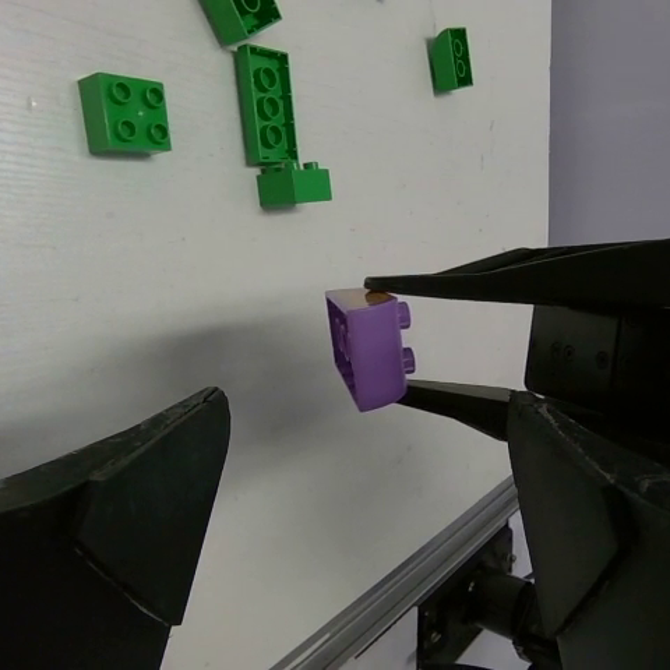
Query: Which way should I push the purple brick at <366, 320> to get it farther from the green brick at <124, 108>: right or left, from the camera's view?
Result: right
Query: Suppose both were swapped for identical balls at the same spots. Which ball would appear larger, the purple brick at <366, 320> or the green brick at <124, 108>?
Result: the purple brick
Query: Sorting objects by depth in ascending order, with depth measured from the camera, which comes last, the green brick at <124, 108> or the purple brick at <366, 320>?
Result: the green brick
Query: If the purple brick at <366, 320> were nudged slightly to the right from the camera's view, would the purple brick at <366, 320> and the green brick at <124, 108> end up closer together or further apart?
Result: further apart
